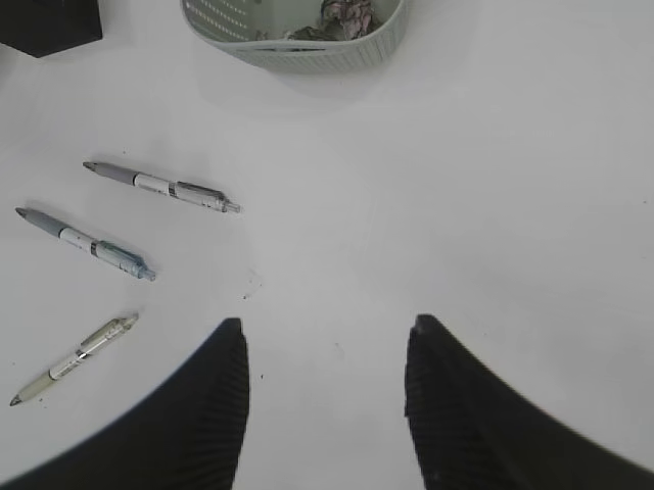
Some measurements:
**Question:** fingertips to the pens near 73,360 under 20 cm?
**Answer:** no

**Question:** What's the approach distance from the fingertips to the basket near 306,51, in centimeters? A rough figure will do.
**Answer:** Around 24 cm to go.

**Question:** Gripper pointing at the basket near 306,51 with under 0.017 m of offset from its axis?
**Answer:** no

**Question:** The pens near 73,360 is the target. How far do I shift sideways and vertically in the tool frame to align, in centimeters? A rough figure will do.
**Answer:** The alignment correction needed for the pens near 73,360 in the tool frame is 22 cm to the left and 22 cm down.

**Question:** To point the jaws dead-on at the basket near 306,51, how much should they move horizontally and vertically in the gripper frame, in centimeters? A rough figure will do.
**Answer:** It's 1 cm to the left and 4 cm up in the gripper's frame.

